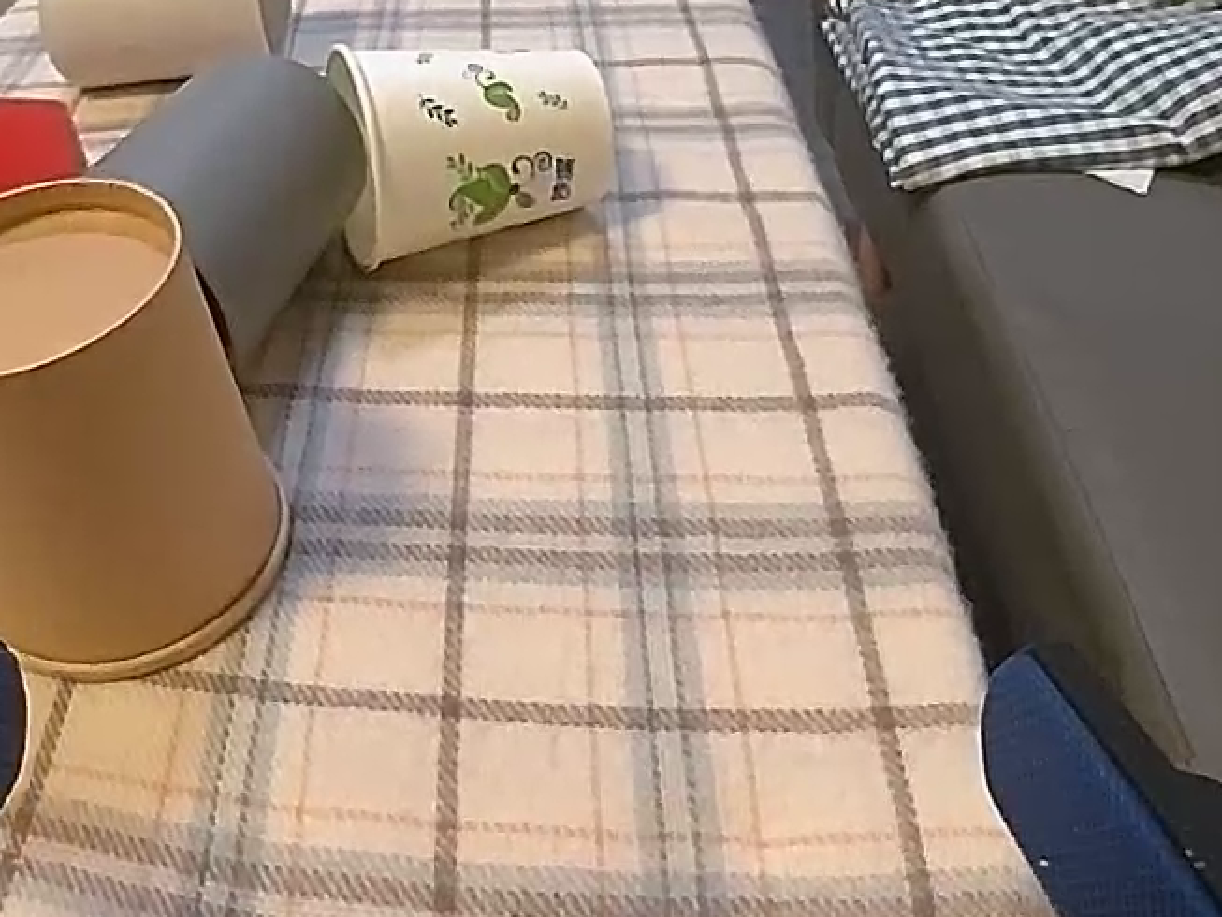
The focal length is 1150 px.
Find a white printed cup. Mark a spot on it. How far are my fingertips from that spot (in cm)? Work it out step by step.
Where the fingertips would meet: at (521, 628), depth ≈ 12.9 cm
White printed cup: at (472, 145), depth ≈ 34.0 cm
Forward = object depth − fingertip depth = 34.0 − 12.9 = 21.1 cm
Right of the fingertips ≈ -1.3 cm
Down from the fingertips ≈ -8.6 cm
Distance = √(forward² + right² + down²) = √(21.1² + (-1.3)² + (-8.6)²) = 22.8 cm
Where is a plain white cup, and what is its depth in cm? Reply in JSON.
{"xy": [160, 0], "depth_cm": 45.4}
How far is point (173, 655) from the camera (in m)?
0.249
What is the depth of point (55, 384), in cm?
20.8
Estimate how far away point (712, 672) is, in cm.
24.2
